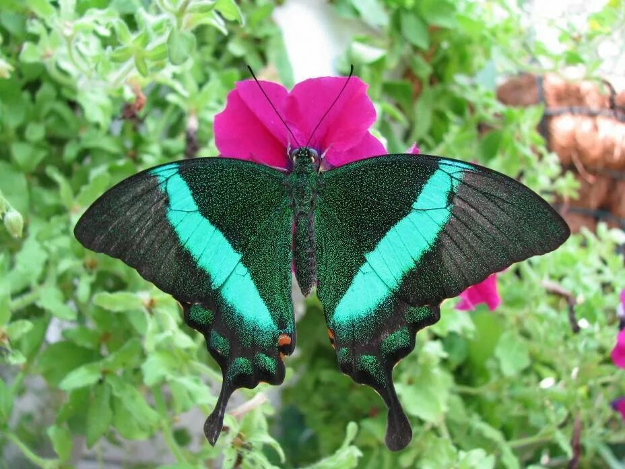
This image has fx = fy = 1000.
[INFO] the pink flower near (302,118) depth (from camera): 188 mm
